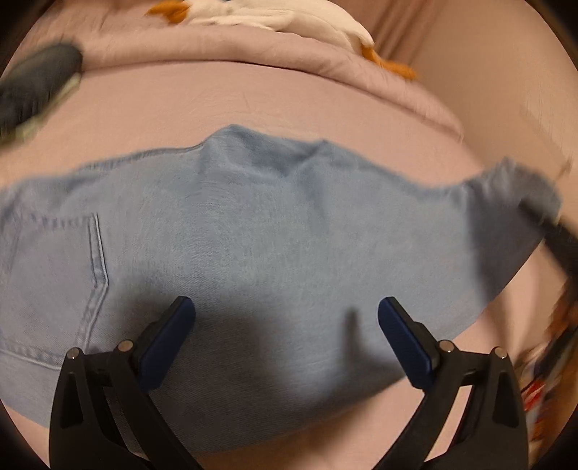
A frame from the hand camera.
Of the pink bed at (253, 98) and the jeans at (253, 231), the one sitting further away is the pink bed.
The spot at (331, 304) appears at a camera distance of 5.2 inches.
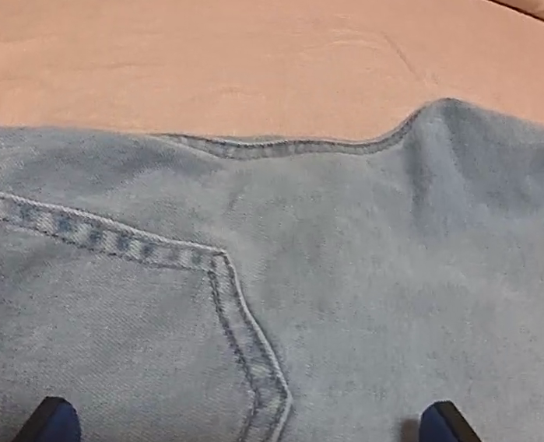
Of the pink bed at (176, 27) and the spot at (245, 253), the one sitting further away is the pink bed at (176, 27).
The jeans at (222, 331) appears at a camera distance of 5.1 inches.
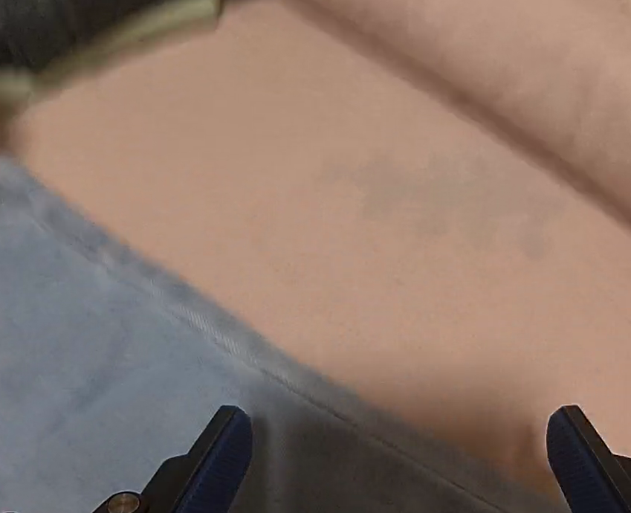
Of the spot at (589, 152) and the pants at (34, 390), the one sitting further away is the spot at (589, 152).
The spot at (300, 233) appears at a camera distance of 7.5 inches.
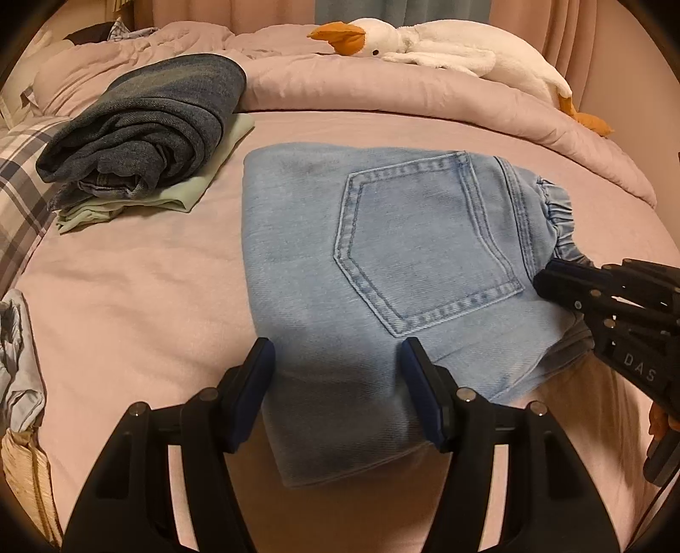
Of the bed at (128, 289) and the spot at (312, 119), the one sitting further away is the spot at (312, 119).
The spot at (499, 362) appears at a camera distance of 4.0 inches.
